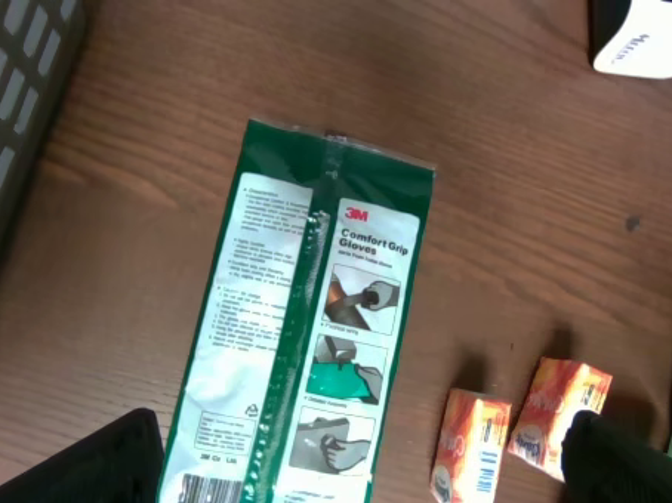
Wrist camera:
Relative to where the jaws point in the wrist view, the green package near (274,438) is 16.2 cm down.
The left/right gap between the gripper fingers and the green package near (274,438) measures 5.3 cm left.
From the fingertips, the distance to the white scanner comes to 39.8 cm.
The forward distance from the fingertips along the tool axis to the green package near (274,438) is 15.7 cm.
